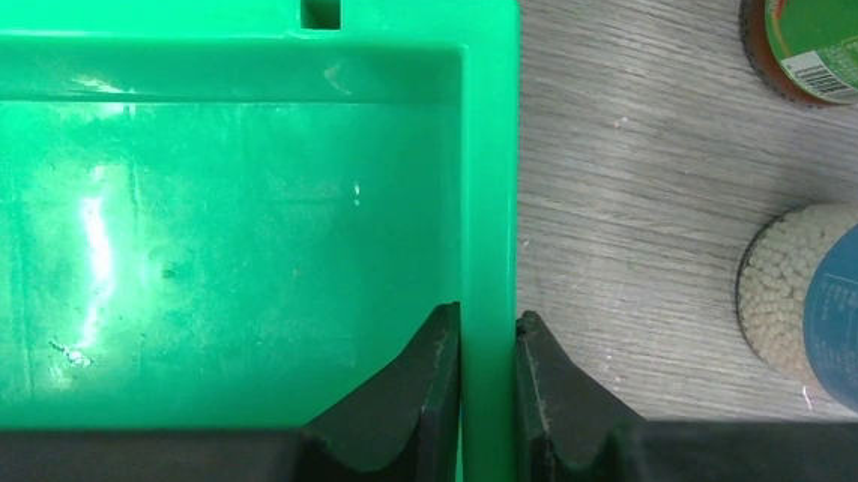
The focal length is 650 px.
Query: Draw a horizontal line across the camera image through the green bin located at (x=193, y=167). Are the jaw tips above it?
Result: no
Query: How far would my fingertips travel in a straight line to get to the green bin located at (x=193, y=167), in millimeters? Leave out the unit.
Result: 97
